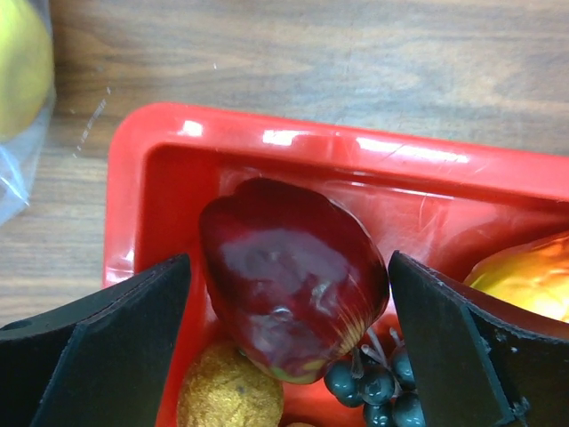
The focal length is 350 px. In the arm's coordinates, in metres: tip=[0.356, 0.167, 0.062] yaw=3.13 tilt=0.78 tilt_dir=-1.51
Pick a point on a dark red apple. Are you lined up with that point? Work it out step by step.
Dark red apple: at (292, 276)
Going straight down, the gripper lands at: (288, 261)
Offset right in the picture ≈ 0.004 m
Offset up in the picture ≈ 0.001 m
Picture right, in the arm's axes = (cos(yaw), sin(yaw)) = (cos(3.13), sin(3.13)) = (-1.000, 0.012)
Picture up, in the arm's axes = (-sin(yaw), cos(yaw)) = (-0.012, -1.000)
Move = offset right × picture right + offset up × picture up = 0.004 × (-1.000, 0.012) + 0.001 × (-0.012, -1.000) = (-0.004, -0.001) m
New position = tip + move = (0.356, 0.167) + (-0.004, -0.001) = (0.352, 0.166) m
Length of the move = √((-0.004)² + (-0.001)²) = 0.004 m
Lined up (within 0.02 m)? 0.004 < 0.02, so yes
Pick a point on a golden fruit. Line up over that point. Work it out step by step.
Golden fruit: at (231, 391)
Going straight down, the gripper lands at: (288, 261)
Offset right in the picture ≈ -0.028 m
Offset up in the picture ≈ -0.065 m
Picture right, in the arm's axes = (cos(yaw), sin(yaw)) = (cos(3.13), sin(3.13)) = (-1.000, 0.012)
Picture up, in the arm's axes = (-sin(yaw), cos(yaw)) = (-0.012, -1.000)
Move = offset right × picture right + offset up × picture up = -0.028 × (-1.000, 0.012) + (-0.065) × (-0.012, -1.000) = (0.029, 0.065) m
New position = tip + move = (0.356, 0.167) + (0.029, 0.065) = (0.385, 0.232) m
Length of the move = √(0.029² + 0.065²) = 0.071 m
Lined up before moving (within 0.02 m)? 0.071 ≥ 0.02, so no
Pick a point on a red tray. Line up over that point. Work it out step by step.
Red tray: at (267, 133)
Going straight down, the gripper lands at: (288, 261)
Offset right in the picture ≈ -0.005 m
Offset up in the picture ≈ 0.049 m
Picture right, in the arm's axes = (cos(yaw), sin(yaw)) = (cos(3.13), sin(3.13)) = (-1.000, 0.012)
Picture up, in the arm's axes = (-sin(yaw), cos(yaw)) = (-0.012, -1.000)
Move = offset right × picture right + offset up × picture up = -0.005 × (-1.000, 0.012) + 0.049 × (-0.012, -1.000) = (0.004, -0.049) m
New position = tip + move = (0.356, 0.167) + (0.004, -0.049) = (0.360, 0.118) m
Length of the move = √(0.004² + (-0.049)²) = 0.049 m
Lined up before moving (within 0.02 m)? 0.049 ≥ 0.02, so no
